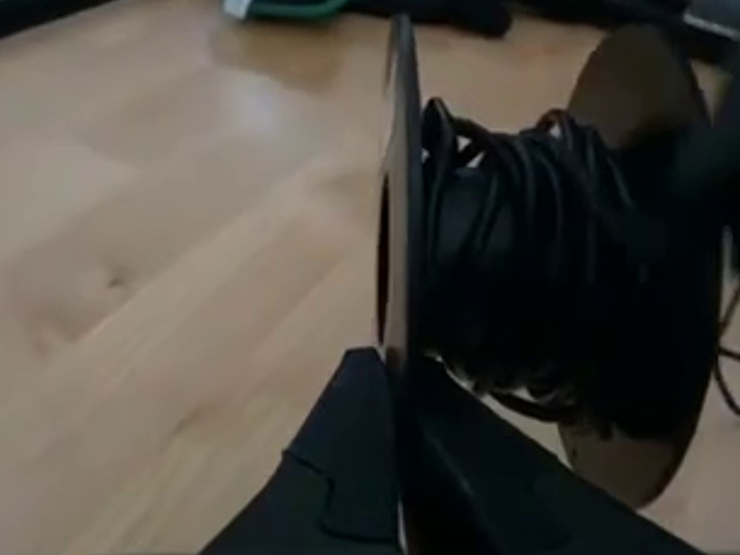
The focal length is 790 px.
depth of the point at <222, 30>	0.421 m
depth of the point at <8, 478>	0.187 m
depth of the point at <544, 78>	0.452 m
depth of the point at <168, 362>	0.227 m
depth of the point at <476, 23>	0.484 m
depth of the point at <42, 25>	0.385 m
